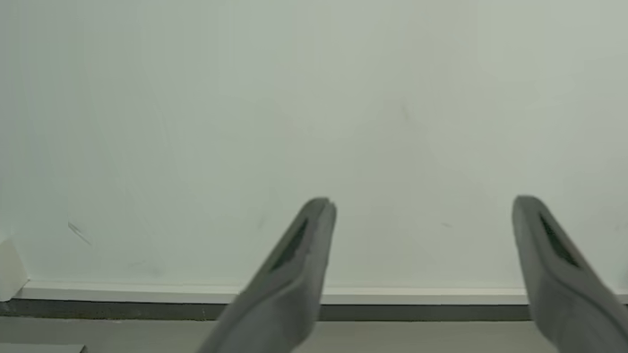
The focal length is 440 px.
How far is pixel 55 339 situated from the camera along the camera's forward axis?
761mm

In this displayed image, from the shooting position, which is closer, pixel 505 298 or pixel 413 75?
pixel 413 75

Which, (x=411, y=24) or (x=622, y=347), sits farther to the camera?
(x=411, y=24)

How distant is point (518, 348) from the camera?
26.07 inches

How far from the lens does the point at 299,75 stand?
1.834 feet

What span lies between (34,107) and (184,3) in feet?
0.821

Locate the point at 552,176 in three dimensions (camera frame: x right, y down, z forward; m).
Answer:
(0.338, -0.001, 0.572)

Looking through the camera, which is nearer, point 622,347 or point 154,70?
point 622,347

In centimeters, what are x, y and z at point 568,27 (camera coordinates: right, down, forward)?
(30.5, -18.4, 47.7)

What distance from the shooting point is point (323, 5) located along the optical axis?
0.515 meters

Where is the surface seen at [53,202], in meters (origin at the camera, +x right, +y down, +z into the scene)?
(-0.362, 0.036, 0.702)

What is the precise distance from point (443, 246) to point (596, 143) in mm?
270

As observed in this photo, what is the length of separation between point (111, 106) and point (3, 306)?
41.2 cm

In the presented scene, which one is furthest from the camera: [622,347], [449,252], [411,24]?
[449,252]

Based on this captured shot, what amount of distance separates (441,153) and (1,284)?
0.668m

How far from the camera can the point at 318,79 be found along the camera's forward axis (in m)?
0.557

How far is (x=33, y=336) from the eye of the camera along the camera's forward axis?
0.766 m

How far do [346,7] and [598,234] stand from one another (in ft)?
1.662

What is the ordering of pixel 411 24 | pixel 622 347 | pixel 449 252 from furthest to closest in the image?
pixel 449 252
pixel 411 24
pixel 622 347

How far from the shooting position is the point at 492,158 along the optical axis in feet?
1.877

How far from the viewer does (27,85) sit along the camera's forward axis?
2.033 ft

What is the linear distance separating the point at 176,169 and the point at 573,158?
553mm

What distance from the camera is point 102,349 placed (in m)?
0.737
